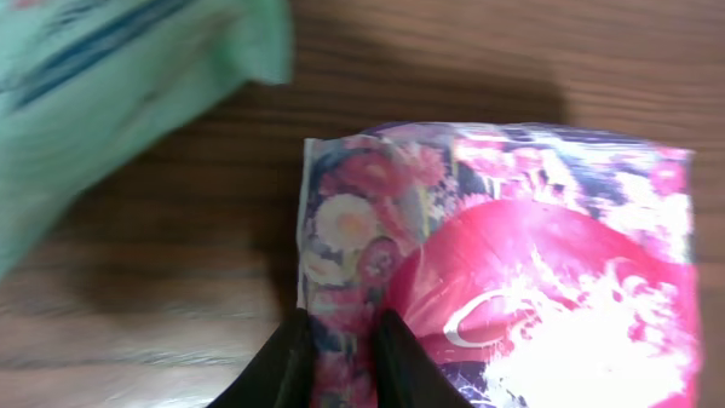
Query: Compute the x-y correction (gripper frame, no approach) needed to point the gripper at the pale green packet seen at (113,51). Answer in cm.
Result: 5.8 centimetres left; 6.0 centimetres up
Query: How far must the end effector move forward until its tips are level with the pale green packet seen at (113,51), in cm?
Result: 3.6 centimetres
